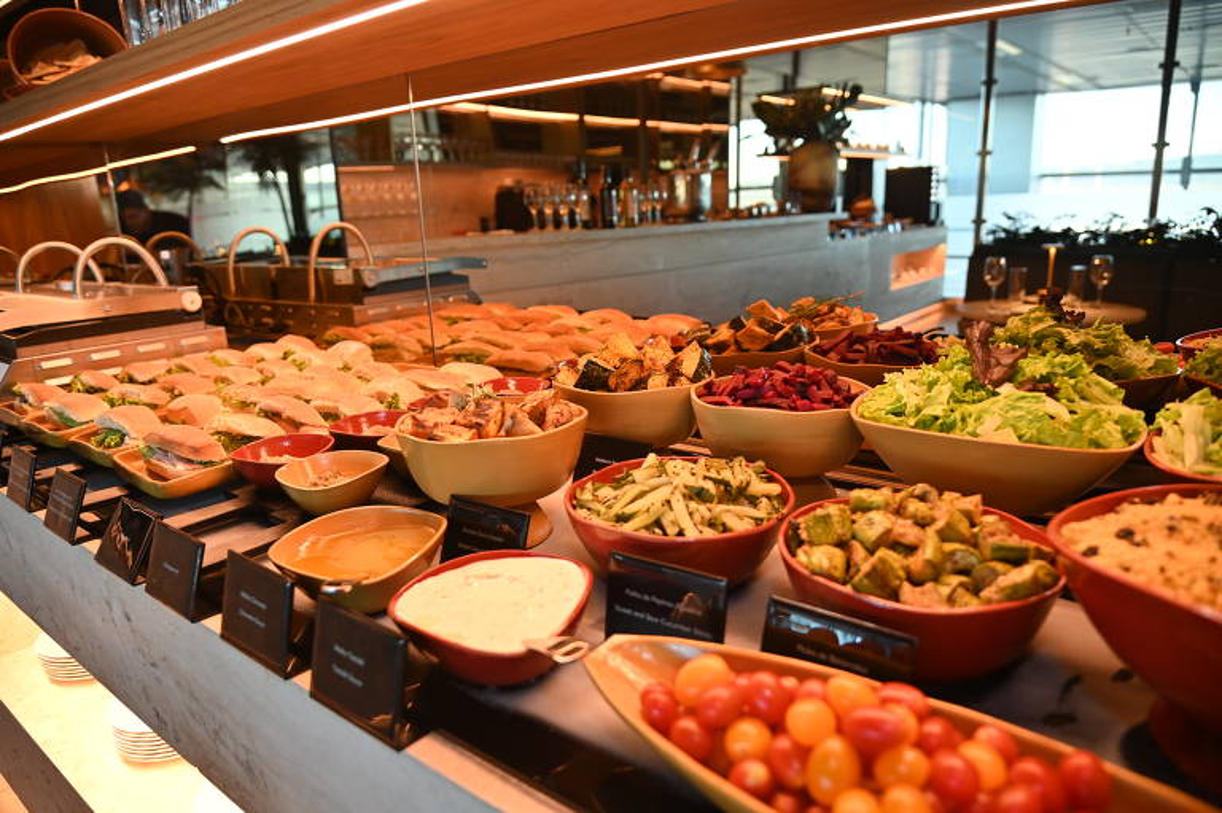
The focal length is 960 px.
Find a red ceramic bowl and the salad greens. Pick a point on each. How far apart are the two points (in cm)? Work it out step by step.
Red ceramic bowl: pixel (933, 626), depth ≈ 74.9 cm
Salad greens: pixel (1007, 403), depth ≈ 99.1 cm
Offset in the image plane ≈ 23.7 cm
Depth offset = 99.1 - 74.9 = 24.2 cm
Distance = sqrt(offset in the image plane^2 + depth offset^2) = sqrt(23.7^2 + 24.2^2) = 33.9 cm
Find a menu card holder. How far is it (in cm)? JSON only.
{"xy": [836, 640], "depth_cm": 77.7}
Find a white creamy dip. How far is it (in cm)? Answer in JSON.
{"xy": [495, 602], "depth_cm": 91.4}
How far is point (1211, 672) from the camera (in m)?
0.637
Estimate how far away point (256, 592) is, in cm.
98.6
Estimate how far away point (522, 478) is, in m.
1.117
